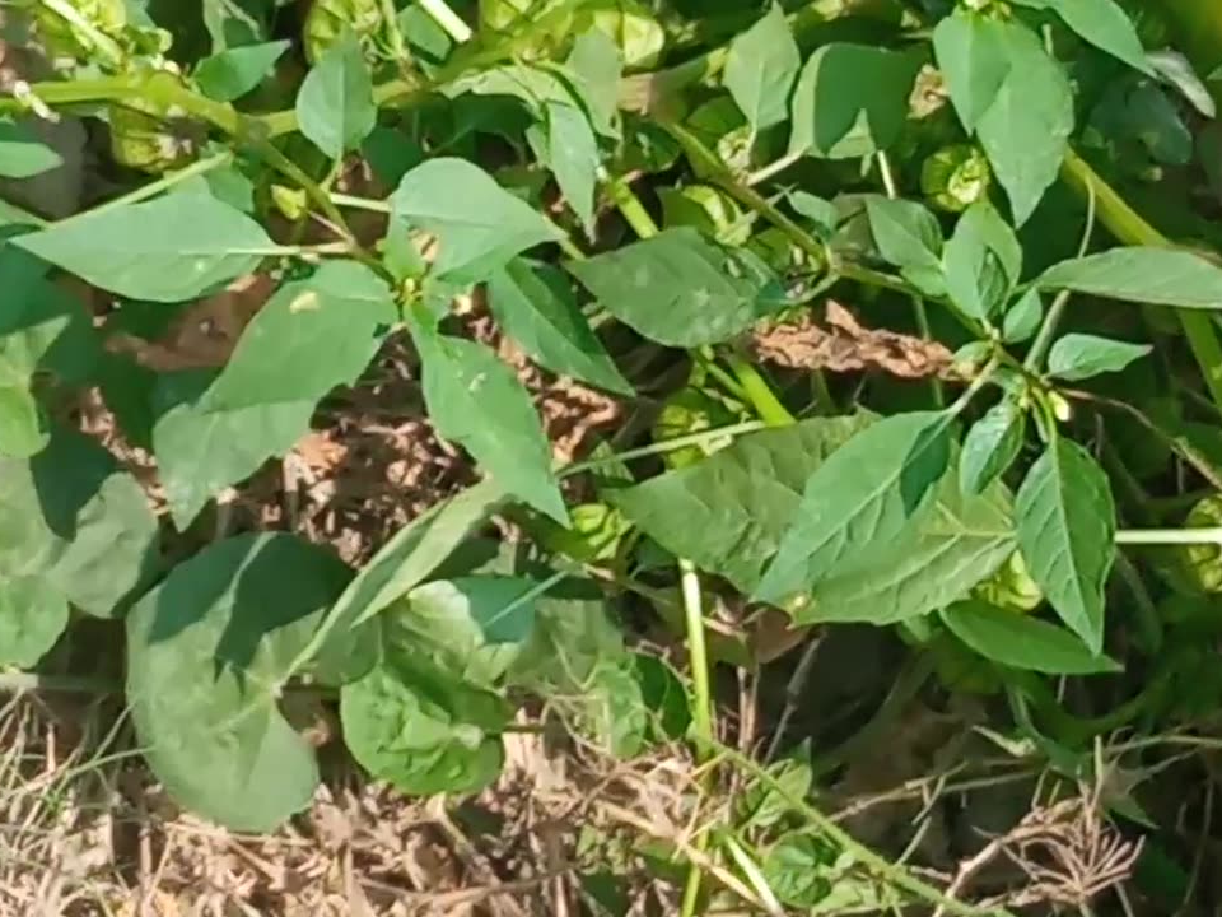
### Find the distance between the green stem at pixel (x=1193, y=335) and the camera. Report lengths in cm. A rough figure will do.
Approximately 66 centimeters.

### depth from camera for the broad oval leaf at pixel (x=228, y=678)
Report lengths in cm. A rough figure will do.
Looks like 70 centimeters.

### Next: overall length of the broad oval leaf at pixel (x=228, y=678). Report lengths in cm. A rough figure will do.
About 6 centimeters.

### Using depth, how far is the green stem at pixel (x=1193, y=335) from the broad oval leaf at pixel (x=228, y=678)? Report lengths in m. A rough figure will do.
Around 0.23 meters.

